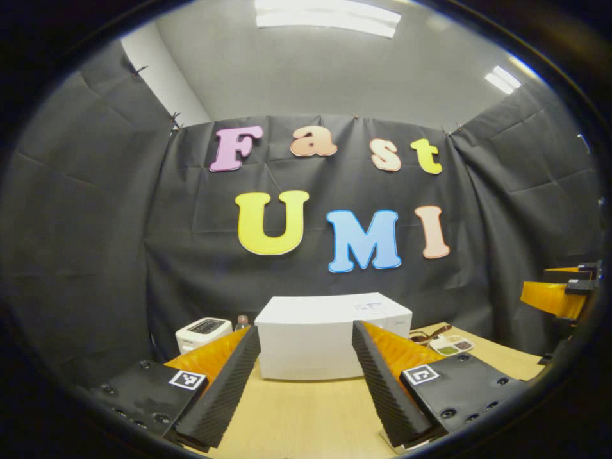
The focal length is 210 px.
* **the divided dish at x=450, y=345 depth from viewpoint:** 53.8 centimeters.
* **the spot at x=183, y=268 camera range:** 84.8 centimeters.
* **est. distance the divided dish at x=450, y=345 to the white microwave oven at x=334, y=335:** 54.8 centimeters.
